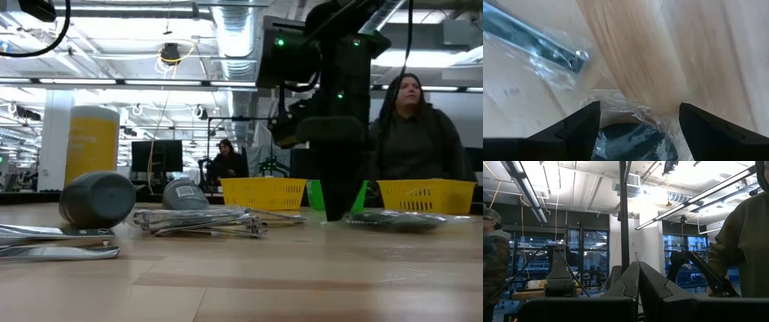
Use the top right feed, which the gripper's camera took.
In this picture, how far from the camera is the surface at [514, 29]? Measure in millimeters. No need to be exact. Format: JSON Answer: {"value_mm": 94}
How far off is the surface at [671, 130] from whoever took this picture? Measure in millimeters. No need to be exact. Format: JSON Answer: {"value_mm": 111}
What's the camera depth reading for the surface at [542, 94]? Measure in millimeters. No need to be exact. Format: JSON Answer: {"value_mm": 106}
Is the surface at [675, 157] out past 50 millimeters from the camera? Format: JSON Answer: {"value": true}
